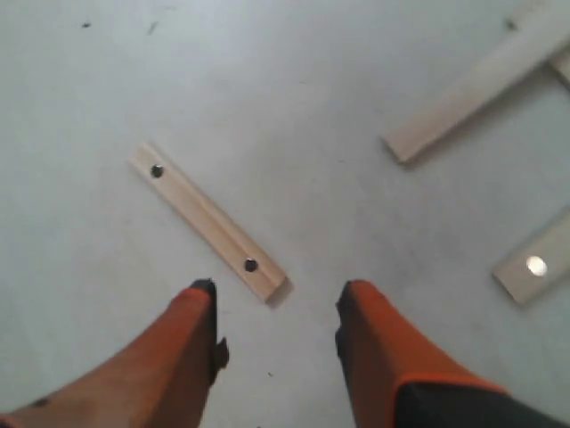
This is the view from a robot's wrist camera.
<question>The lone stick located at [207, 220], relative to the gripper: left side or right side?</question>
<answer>Confirmed: left.</answer>
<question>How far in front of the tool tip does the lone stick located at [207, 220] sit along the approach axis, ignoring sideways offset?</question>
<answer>Still 121 millimetres.</answer>
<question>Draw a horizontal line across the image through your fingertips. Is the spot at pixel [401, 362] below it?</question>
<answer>Yes.</answer>
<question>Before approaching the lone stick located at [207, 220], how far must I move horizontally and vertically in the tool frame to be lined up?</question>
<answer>The gripper should go 41 millimetres to the left and 26 millimetres down.</answer>
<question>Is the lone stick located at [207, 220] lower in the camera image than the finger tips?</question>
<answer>No.</answer>
